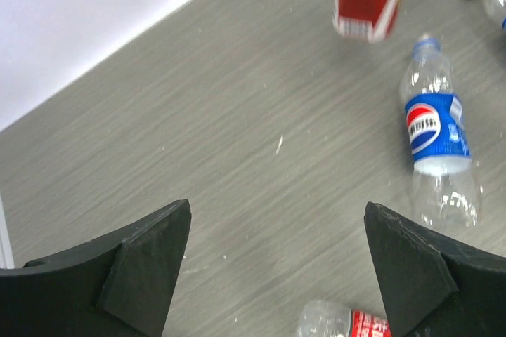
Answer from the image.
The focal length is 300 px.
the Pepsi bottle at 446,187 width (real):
55mm.
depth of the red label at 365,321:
284mm.
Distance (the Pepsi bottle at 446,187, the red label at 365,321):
149mm.
